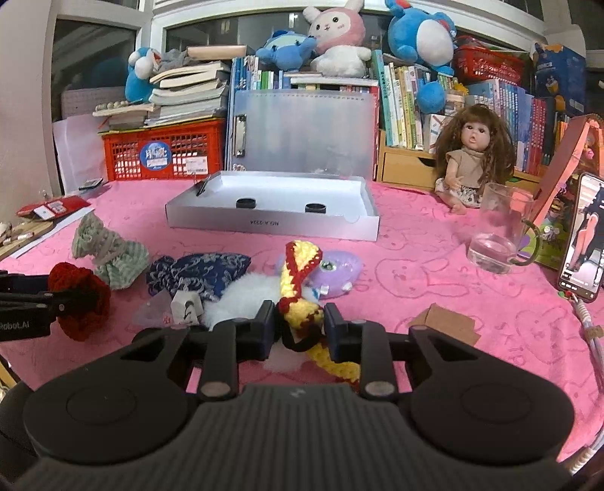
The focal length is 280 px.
Which has the larger depth value, the doll at <474, 159> or the open white box at <272, 223>?
A. the doll B. the open white box
A.
What's the camera depth reading for pixel <73, 196>?
A. 41 in B. 9 in C. 19 in
C.
Compute the depth of pixel <288, 23> in camera coordinates.
A. 27 in B. 16 in
A.
quick q: pixel <521, 123> under 10 in from the cam?
A. No B. Yes
A.
Depth of pixel <243, 157> from the viewer?
A. 24 in B. 15 in
A.
